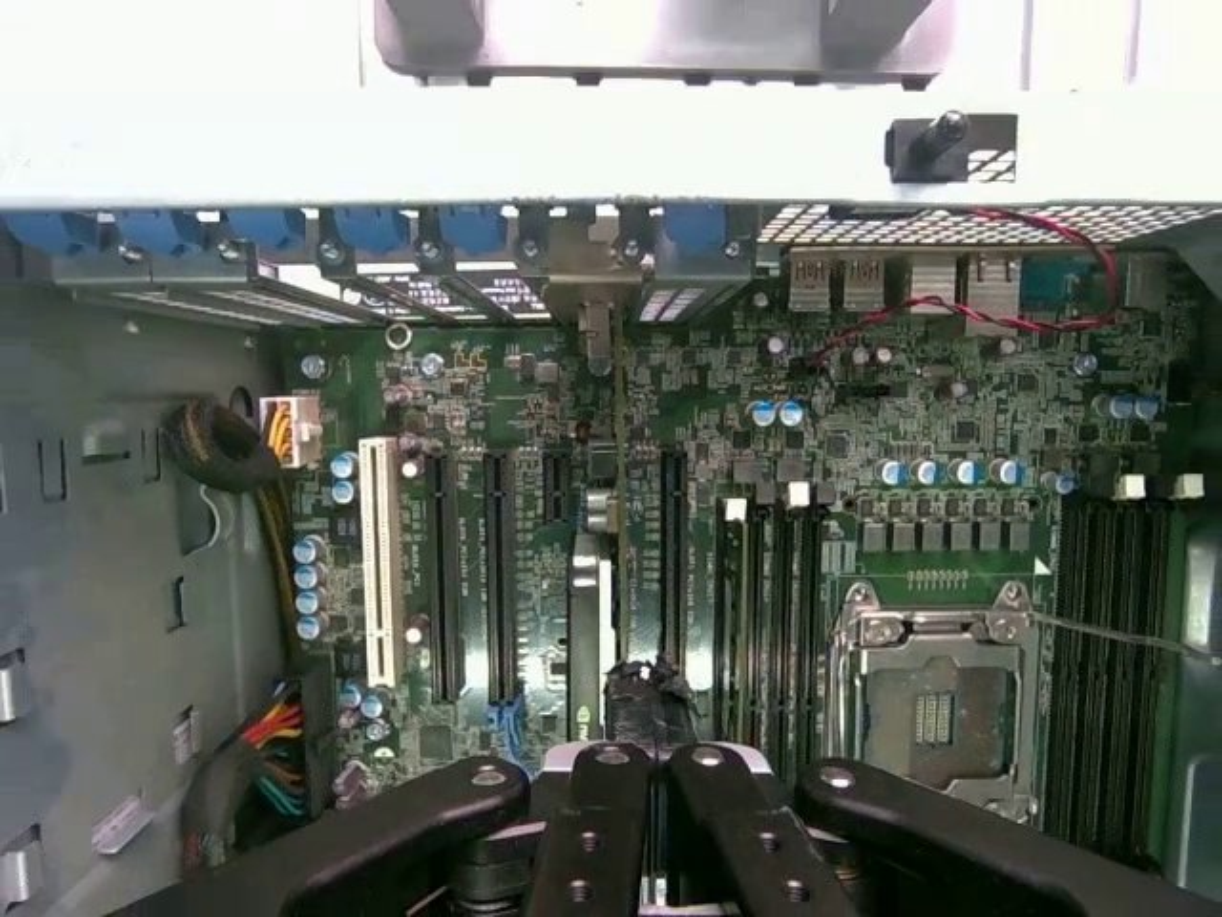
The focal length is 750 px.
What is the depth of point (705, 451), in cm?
26.4
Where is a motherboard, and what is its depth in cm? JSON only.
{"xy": [825, 539], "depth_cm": 26.7}
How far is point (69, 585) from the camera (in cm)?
16.8
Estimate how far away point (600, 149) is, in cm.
11.0
